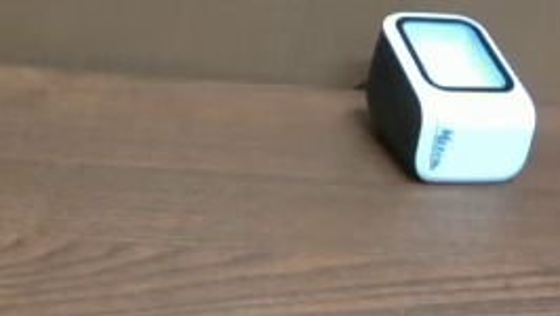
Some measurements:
Is it the case that the surface at column 432, row 129 is closer to the camera than the surface at column 544, row 62? Yes or no?
Yes.
Is the distance from the camera to the surface at column 196, row 190 smaller than the distance from the camera to the surface at column 260, row 93? Yes or no?
Yes.
Range to the surface at column 211, row 83, in millimeters? Use a full sentence.
The camera sees the surface at column 211, row 83 at a depth of 604 mm.
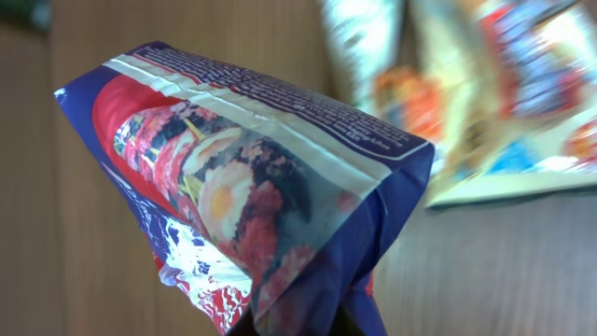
Is it the case that the surface at column 551, row 239 is closer to the camera than the surface at column 86, row 173? Yes or no?
Yes.
Is the distance from the camera to the surface at column 74, row 30 smaller than the distance from the camera to the surface at column 372, row 102? Yes or no?
No.
Range to the surface at column 20, row 24, in millimeters? Use a full sentence.
The camera sees the surface at column 20, row 24 at a depth of 374 mm.
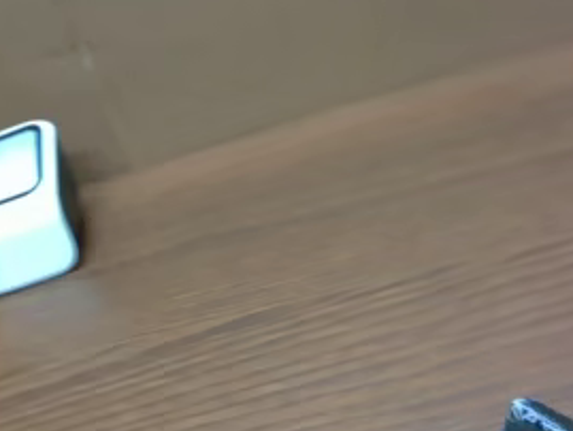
Is it the case that the surface at column 94, row 1 is closer to the camera than the surface at column 52, row 365? Yes or no?
No.
Is the distance from the camera to the surface at column 177, row 167 smaller than the distance from the camera to the surface at column 26, row 338? Yes or no?
No.
Range to the surface at column 371, row 333, in millimeters? Use a full sentence.
The camera sees the surface at column 371, row 333 at a depth of 376 mm.
